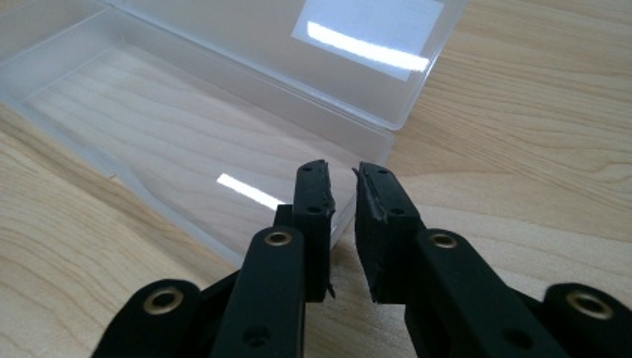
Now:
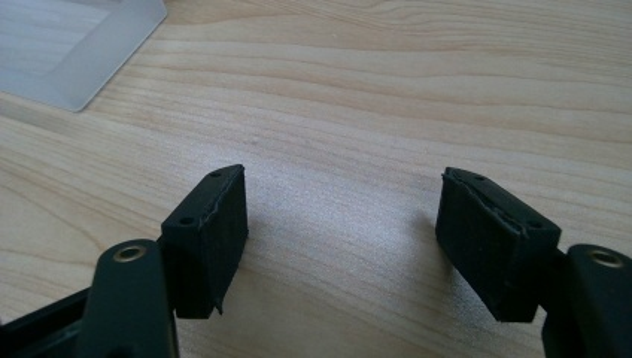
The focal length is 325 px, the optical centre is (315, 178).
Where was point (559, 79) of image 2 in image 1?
out of view
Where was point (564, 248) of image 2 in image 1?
on the gripper
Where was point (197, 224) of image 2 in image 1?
on the gripper
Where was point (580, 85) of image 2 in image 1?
out of view
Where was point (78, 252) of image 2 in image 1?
out of view
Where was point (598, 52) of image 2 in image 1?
out of view
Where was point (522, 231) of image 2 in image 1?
on the gripper
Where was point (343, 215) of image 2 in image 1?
out of view
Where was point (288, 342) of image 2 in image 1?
out of view
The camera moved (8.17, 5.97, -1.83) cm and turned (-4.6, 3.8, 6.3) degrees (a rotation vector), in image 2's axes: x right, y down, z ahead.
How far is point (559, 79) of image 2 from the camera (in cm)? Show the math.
Match in image 1: out of view, so can't triangulate
Depth by eye ≈ 14.0 cm
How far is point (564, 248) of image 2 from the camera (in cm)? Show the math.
Match in image 1: it moves with the camera, so can't triangulate
Depth by eye ≈ 10.4 cm
